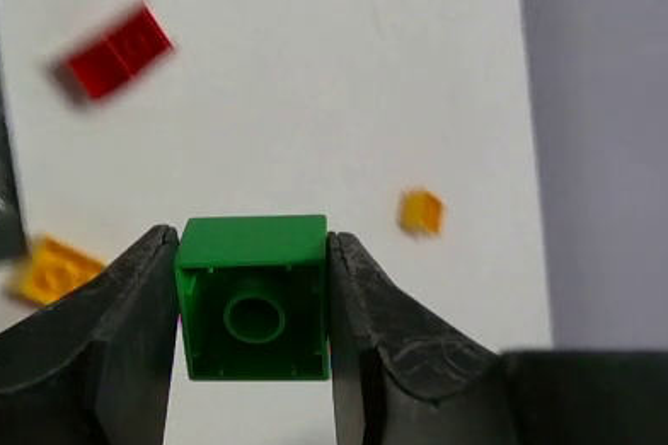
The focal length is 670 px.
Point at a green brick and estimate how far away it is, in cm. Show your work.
Position in the image: (247, 273)
Edges: (250, 218), (253, 380)
Size in pixels = √((253 - 250)² + (380 - 218)²) = 162 px
Physical size ≈ 3.6 cm
Distance = focal length × physical size / size in pixels = 670 × 3.6 / 162 = 14.9 cm
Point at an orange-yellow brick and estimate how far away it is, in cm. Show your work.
Position in the image: (421, 210)
Edges: (421, 190), (421, 234)
Size in pixels = 234 - 190 = 44 px
Physical size ≈ 3.9 cm
Distance = focal length × physical size / size in pixels = 670 × 3.9 / 44 = 59.4 cm
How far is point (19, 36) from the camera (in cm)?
36.2
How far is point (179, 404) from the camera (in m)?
0.417
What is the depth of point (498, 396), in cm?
4.0
